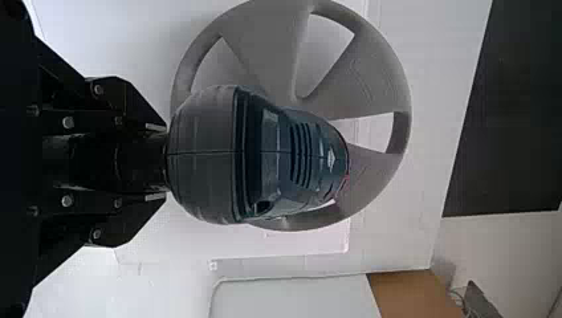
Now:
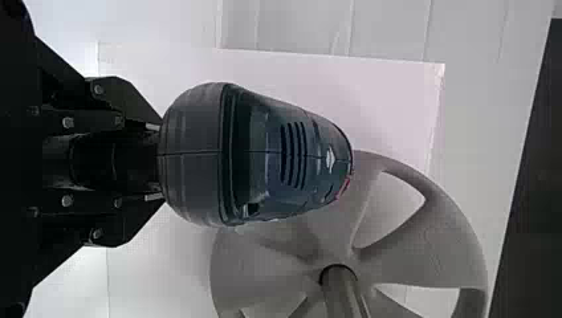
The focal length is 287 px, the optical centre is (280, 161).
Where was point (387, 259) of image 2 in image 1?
[325, 96]
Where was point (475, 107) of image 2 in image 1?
out of view
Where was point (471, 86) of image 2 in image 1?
out of view
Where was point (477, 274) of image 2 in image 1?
[401, 98]
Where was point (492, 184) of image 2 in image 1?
[454, 69]
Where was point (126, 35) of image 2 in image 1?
out of view
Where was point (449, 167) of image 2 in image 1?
[414, 56]
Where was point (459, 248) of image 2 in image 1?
[384, 74]
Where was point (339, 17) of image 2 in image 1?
out of view
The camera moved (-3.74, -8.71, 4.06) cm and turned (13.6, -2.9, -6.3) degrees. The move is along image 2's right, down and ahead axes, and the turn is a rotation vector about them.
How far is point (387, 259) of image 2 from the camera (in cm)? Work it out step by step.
Same point in image 1: (325, 96)
Lens distortion: small
Corrected for the turn = (325, 96) rotated by (-13.6, 2.9, 6.3) degrees = (342, 171)
Disparity in y = 171 - 259 = -88 px
Pixels from centre = 171 - 161 = 10 px
Depth = (focal length * move down - pixels from centre * move ahead) / disparity = (287 * (-8.71) - 10 * 4.06) / (-88) = (-2499.77 - 40.6) / (-88) = -2540.37 / (-88) = 28.9 cm
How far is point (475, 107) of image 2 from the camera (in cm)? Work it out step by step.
Same point in image 1: out of view, so can't triangulate
Depth: about 89.1 cm
